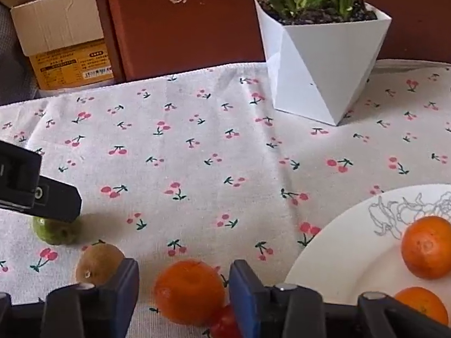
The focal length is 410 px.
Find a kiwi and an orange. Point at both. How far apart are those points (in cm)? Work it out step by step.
Kiwi: at (100, 260), depth: about 19.3 cm
Orange: at (188, 289), depth: about 17.5 cm
Offset across the image: about 4.3 cm
Depth offset = 19.3 - 17.5 = 1.8 cm
Distance = sqrt(offset across the image^2 + depth offset^2) = sqrt(4.3^2 + 1.8^2) = 4.7 cm
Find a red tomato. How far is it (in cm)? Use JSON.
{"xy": [224, 326], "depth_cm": 16.9}
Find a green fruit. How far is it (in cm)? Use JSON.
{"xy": [49, 231], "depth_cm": 22.0}
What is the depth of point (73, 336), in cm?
7.1
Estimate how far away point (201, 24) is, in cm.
34.4
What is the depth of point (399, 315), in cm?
7.4
